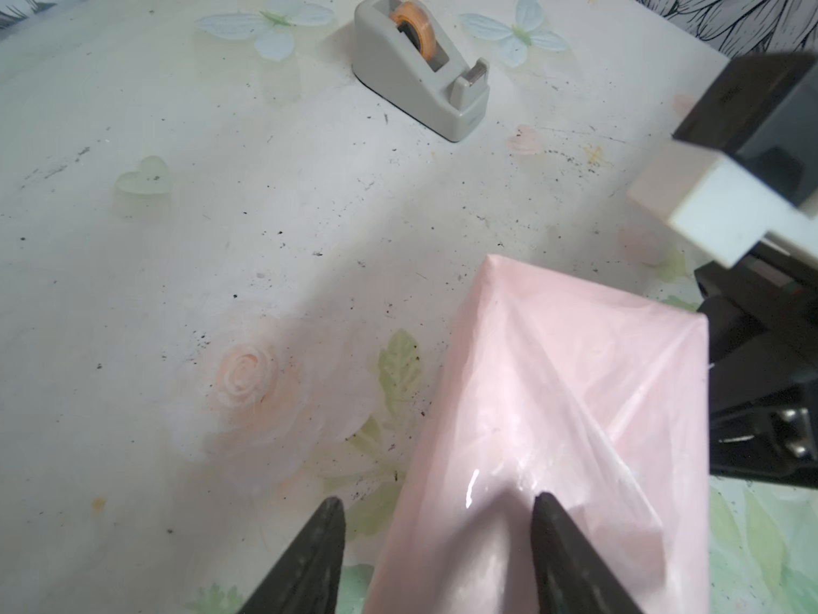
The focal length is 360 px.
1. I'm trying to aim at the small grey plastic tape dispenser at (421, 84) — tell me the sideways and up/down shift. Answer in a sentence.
Aligning the claw with the small grey plastic tape dispenser at (421, 84) in the end effector's frame takes 1.0 centimeters left and 10.9 centimeters up.
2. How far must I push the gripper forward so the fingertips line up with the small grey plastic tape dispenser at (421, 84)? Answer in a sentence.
Looking down the gripper's axis, the fingertips are behind the small grey plastic tape dispenser at (421, 84) by 27.3 centimeters.
